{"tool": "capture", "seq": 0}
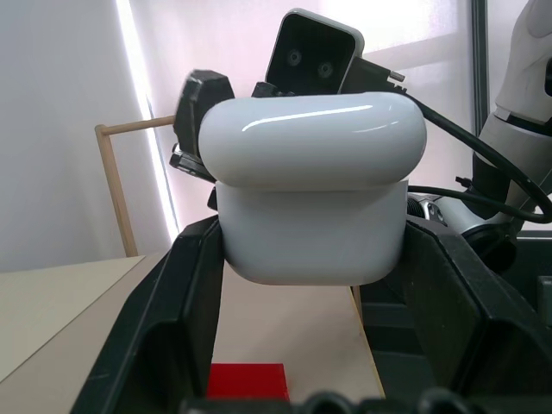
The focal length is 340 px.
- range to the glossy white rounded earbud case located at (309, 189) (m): 0.081
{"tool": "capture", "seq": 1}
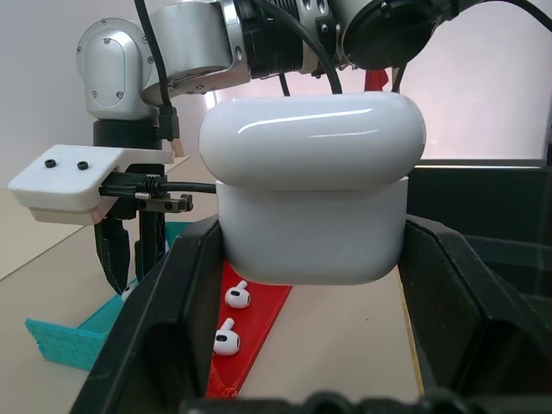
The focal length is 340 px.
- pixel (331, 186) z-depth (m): 0.077
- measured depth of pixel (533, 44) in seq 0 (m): 0.222
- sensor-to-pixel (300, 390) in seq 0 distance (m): 0.276
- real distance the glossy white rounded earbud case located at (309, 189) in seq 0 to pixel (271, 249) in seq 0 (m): 0.020
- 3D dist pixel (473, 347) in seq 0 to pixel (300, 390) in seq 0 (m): 0.248
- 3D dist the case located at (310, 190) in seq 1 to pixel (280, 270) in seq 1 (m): 0.024
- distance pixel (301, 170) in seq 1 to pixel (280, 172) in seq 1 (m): 0.005
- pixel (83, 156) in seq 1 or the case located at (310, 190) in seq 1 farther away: pixel (83, 156) in seq 1
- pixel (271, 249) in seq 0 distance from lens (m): 0.090
